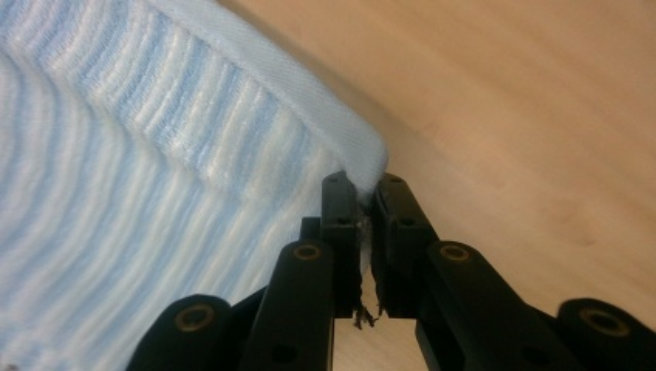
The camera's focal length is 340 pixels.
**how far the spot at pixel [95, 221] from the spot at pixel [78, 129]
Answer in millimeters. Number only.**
55

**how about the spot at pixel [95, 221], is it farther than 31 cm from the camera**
no

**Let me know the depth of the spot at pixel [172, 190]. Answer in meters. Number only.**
0.193

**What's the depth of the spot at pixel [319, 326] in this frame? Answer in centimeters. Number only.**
5.4

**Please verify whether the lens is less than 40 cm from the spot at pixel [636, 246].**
yes

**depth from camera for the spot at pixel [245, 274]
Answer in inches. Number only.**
7.4

